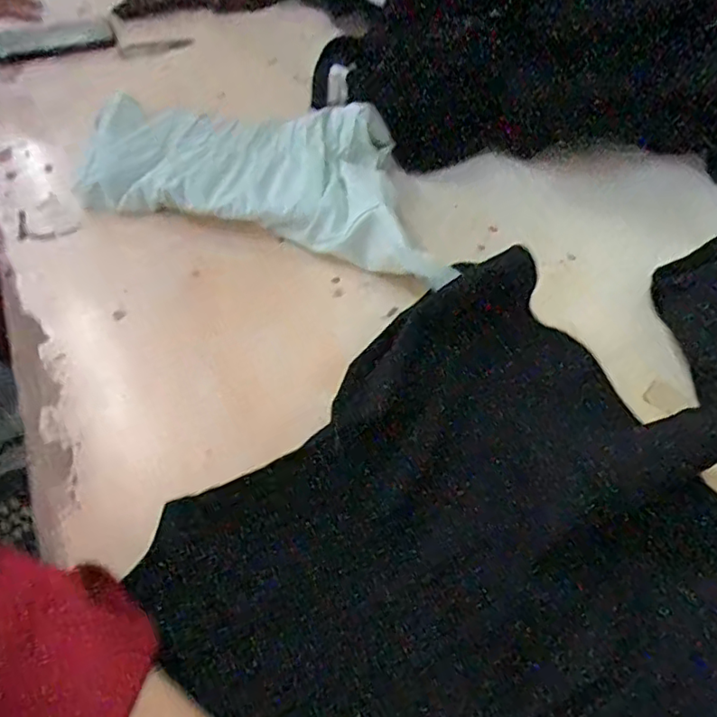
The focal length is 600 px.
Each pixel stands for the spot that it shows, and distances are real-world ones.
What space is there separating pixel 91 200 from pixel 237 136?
0.20m

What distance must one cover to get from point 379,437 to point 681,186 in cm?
48.9

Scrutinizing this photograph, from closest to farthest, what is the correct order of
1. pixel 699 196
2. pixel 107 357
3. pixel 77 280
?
pixel 107 357
pixel 77 280
pixel 699 196

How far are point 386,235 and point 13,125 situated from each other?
2.142 feet

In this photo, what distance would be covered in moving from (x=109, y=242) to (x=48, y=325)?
0.337 ft

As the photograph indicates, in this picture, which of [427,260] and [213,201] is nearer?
[427,260]

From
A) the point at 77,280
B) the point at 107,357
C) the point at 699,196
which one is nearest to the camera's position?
the point at 107,357

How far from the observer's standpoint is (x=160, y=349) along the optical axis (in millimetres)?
524

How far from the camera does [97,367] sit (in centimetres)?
50.8

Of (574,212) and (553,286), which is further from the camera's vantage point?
(574,212)

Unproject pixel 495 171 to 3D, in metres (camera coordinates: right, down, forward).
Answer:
(0.148, -0.203, 0.651)

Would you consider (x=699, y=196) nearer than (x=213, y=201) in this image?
No

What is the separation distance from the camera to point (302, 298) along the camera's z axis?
53.7 cm

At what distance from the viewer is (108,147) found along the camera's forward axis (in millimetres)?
614

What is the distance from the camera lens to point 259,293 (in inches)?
21.36

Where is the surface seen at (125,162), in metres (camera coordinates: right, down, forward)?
(-0.234, -0.197, 0.605)

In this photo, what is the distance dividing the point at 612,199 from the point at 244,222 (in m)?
0.39

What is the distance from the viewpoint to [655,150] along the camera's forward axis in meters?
0.68

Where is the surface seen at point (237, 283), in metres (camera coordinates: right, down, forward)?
(-0.109, -0.068, 0.544)

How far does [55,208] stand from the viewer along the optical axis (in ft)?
2.00

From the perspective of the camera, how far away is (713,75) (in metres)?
0.67

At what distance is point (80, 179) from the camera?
63.6 cm

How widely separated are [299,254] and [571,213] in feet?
0.92
